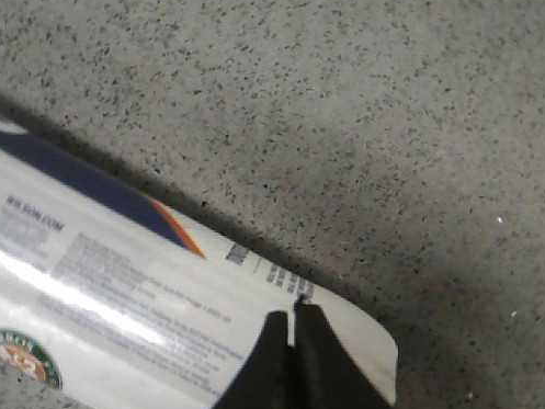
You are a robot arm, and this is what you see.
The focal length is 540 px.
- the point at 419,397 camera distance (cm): 24.2
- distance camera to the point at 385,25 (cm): 26.7
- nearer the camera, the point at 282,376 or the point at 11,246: point at 282,376
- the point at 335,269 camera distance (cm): 24.8
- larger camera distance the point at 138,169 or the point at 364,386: point at 138,169
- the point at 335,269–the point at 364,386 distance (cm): 16.6
